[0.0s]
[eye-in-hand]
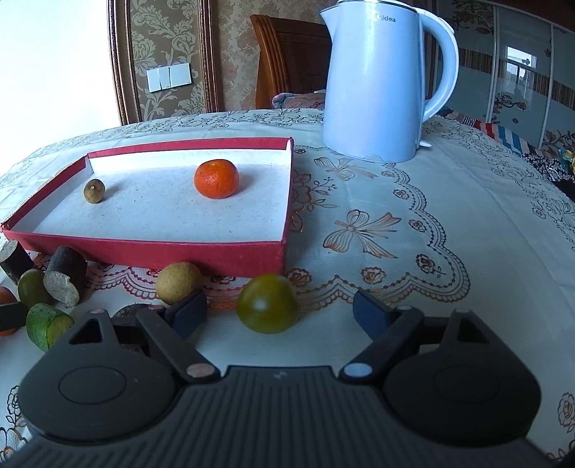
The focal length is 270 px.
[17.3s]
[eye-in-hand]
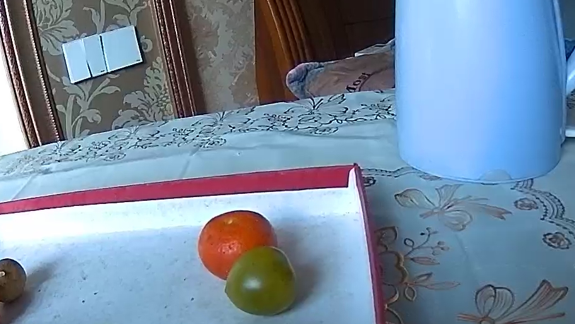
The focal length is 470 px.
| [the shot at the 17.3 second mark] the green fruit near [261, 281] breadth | 3.4 cm |
